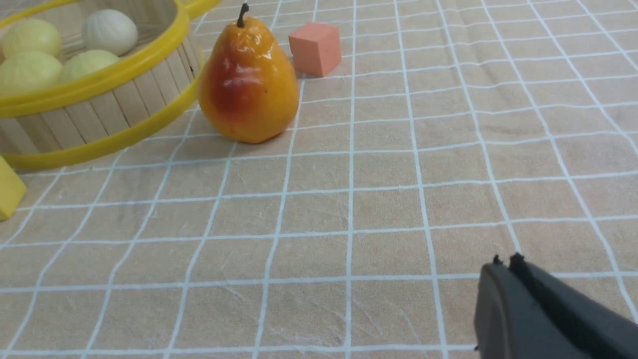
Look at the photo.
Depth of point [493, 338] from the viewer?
Approx. 3.4 in.

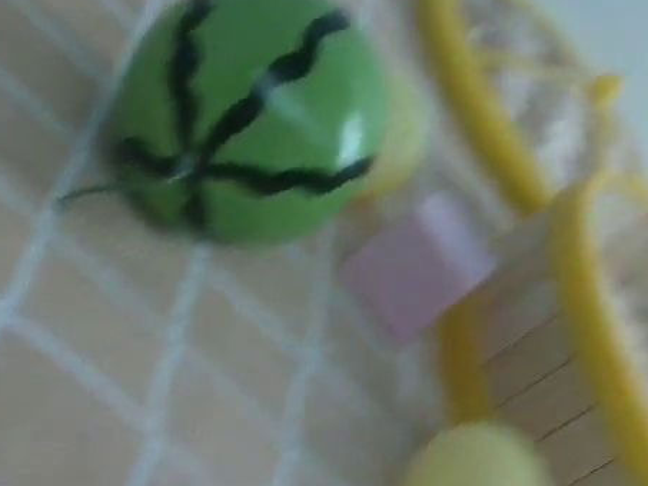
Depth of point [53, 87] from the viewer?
Approx. 14.5 in.

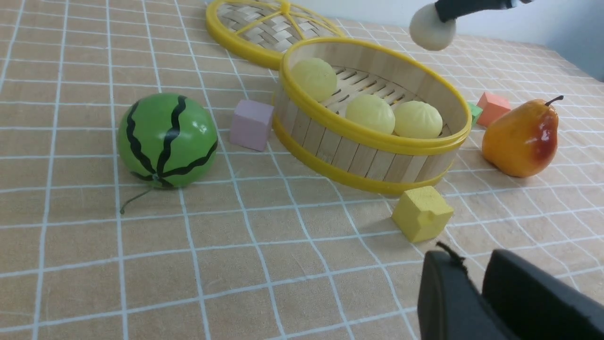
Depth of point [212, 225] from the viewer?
Approx. 13.4 in.

